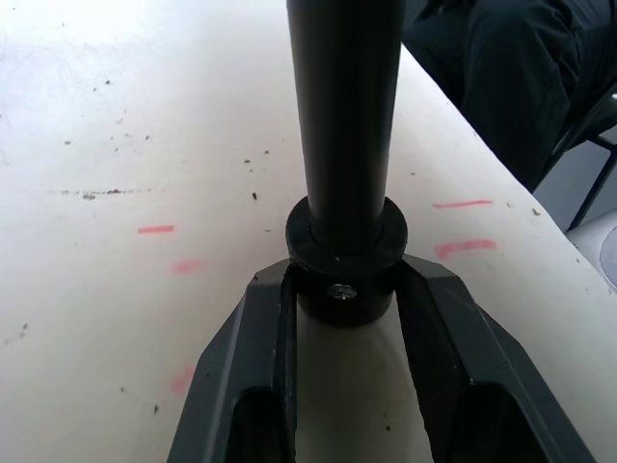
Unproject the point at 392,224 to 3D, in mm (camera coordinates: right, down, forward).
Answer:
(19, -2, 88)

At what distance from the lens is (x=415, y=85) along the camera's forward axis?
8.36 inches

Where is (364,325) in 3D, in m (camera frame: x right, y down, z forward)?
(0.015, 0.025, 0.103)

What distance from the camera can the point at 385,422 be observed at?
8.7 cm

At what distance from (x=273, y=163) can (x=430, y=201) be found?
6.3cm

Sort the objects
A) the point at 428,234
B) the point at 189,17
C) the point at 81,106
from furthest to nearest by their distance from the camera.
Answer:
the point at 189,17 > the point at 81,106 > the point at 428,234

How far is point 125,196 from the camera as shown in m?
0.135

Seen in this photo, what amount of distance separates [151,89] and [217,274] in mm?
122

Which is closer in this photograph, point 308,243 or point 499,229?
point 308,243

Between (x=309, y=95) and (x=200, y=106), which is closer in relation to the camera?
(x=309, y=95)

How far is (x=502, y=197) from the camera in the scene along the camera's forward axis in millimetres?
150

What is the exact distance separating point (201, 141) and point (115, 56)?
0.096 m

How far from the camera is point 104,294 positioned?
0.106m

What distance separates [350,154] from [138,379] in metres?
0.073

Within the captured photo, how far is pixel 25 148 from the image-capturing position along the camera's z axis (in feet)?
0.486

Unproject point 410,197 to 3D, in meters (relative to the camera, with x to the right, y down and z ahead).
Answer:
(0.038, -0.013, 0.145)

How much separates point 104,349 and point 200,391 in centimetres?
4.9

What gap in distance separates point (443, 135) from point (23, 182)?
0.571 ft

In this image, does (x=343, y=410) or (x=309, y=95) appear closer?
(x=309, y=95)

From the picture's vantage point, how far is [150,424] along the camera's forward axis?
8.4cm

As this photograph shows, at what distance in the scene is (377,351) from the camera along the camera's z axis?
99 mm

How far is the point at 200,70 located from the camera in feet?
0.665

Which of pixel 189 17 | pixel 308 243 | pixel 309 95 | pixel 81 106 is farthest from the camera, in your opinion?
pixel 189 17
